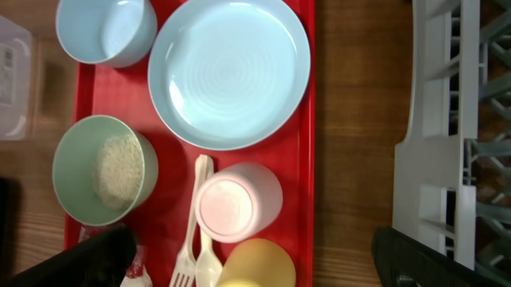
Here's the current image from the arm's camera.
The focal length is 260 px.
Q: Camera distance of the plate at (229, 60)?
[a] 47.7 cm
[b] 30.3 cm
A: [b] 30.3 cm
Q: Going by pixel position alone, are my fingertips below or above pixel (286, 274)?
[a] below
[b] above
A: [b] above
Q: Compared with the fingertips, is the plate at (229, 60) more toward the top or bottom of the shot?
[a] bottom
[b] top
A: [b] top
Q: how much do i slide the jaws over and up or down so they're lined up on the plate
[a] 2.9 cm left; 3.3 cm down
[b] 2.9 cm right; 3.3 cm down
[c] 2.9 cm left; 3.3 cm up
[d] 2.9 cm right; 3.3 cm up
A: [c] 2.9 cm left; 3.3 cm up
